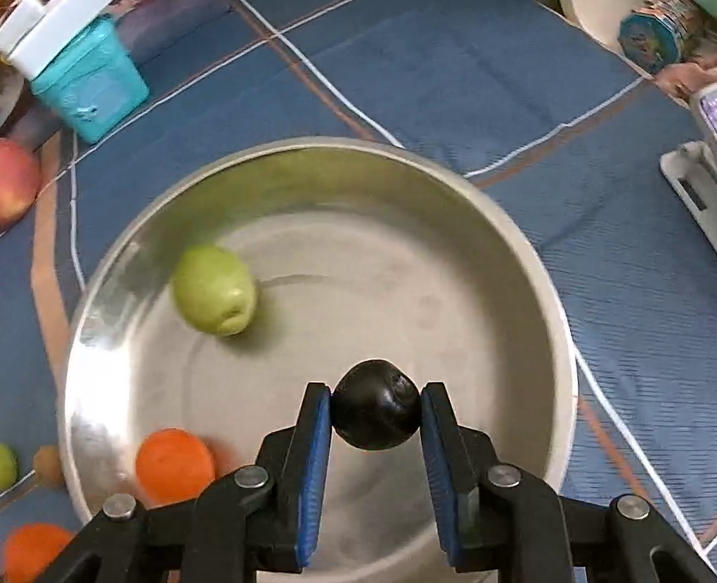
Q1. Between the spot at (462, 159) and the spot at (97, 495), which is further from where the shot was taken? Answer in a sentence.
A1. Between the spot at (97, 495) and the spot at (462, 159), the greater distance from the camera belongs to the spot at (462, 159).

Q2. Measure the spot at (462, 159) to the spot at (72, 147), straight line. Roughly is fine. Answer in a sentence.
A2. The distance of the spot at (462, 159) from the spot at (72, 147) is about 13 inches.

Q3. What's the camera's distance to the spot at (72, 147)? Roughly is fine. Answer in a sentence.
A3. The spot at (72, 147) lies at roughly 12 inches from the camera.

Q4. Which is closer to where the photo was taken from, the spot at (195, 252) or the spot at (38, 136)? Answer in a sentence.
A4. For the spot at (195, 252) versus the spot at (38, 136), closer to the camera is the spot at (195, 252).

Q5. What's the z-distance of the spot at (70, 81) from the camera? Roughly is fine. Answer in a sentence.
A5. The spot at (70, 81) lies at roughly 10 inches from the camera.

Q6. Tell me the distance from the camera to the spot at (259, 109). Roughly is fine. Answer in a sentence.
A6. Measured from the camera, the spot at (259, 109) is 10 inches away.

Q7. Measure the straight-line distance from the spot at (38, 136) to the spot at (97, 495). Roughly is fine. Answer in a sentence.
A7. From the spot at (38, 136) to the spot at (97, 495) it is 14 inches.

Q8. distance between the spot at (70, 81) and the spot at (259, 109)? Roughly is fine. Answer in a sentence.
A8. The Euclidean distance from the spot at (70, 81) to the spot at (259, 109) measures 6 inches.

